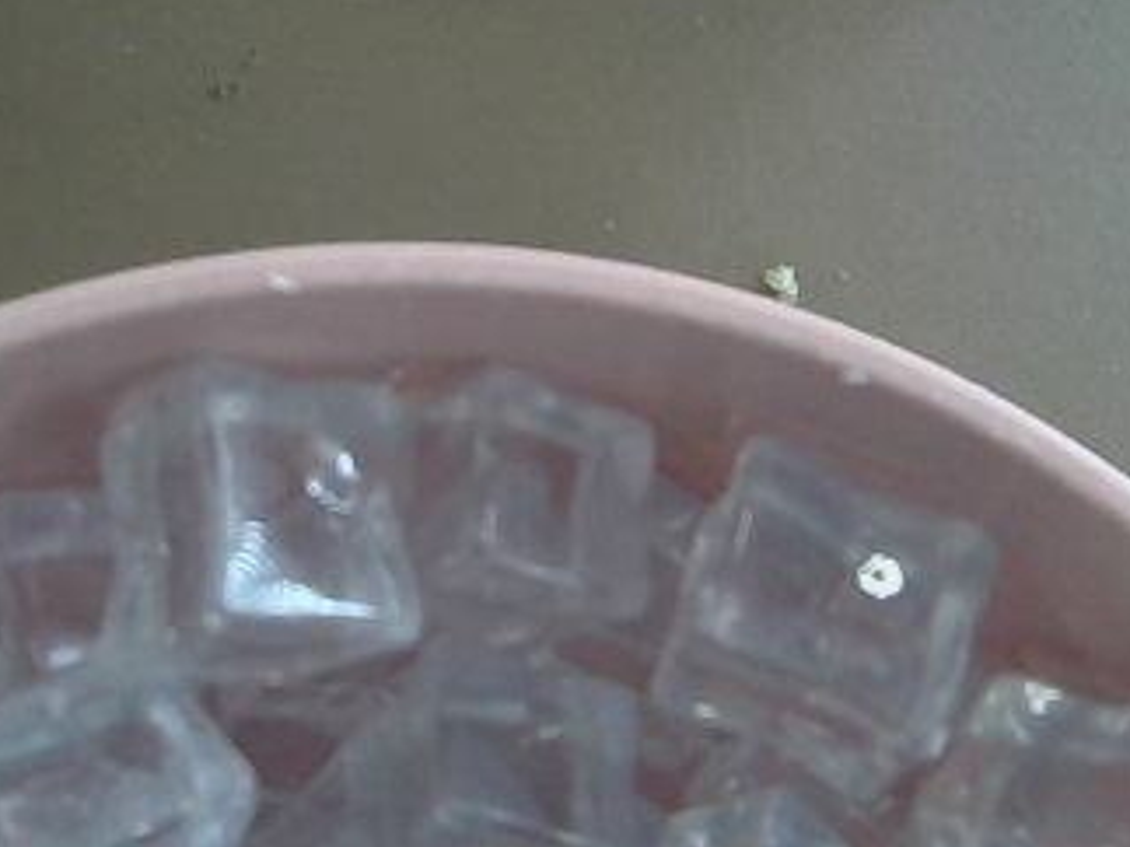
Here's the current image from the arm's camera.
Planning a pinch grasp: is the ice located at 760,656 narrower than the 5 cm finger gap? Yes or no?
yes
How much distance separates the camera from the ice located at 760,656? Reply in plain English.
Seen from the camera, the ice located at 760,656 lies at a depth of 6.7 in.
